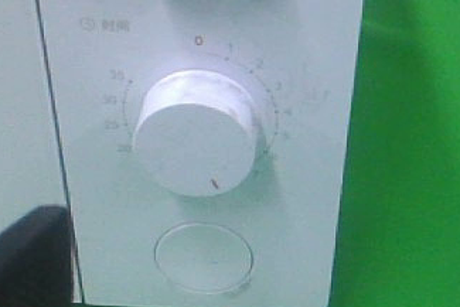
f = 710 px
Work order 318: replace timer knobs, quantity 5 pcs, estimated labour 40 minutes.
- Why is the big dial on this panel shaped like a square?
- It isn't square; it's round.
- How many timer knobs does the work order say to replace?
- The work order says to replace 5 timer knobs.
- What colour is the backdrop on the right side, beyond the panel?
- Bright green.
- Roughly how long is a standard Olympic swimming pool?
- An Olympic swimming pool is 50 metres long.
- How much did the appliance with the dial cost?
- Can't tell from the photo.
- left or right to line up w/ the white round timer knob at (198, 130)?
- left
